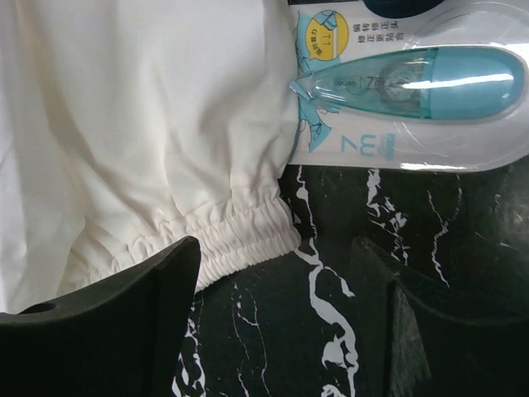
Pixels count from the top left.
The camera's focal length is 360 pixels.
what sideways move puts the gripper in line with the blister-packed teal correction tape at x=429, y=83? 6.2 cm right.
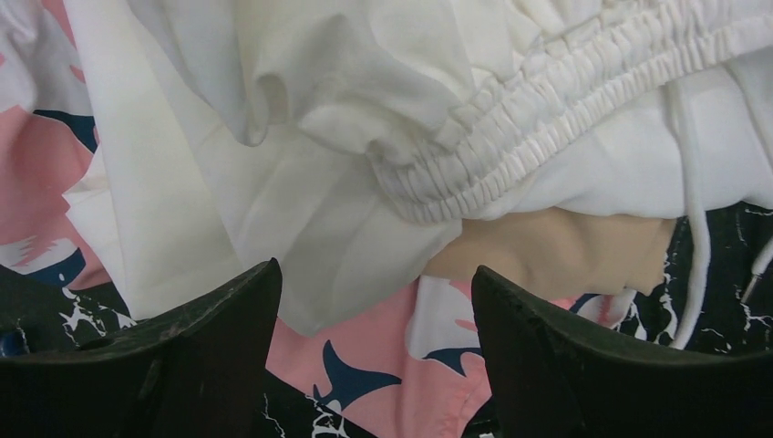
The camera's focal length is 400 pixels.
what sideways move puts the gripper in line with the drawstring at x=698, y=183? 13.7 cm right.
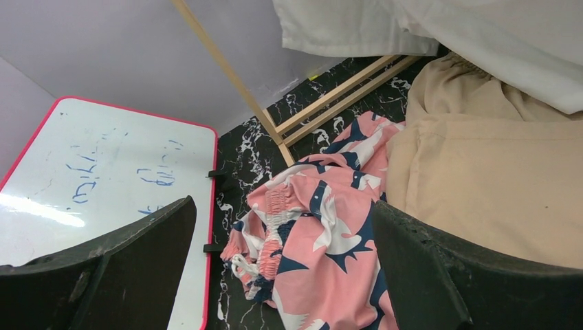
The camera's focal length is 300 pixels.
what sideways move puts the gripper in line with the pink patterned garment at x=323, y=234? 4.6 cm right.
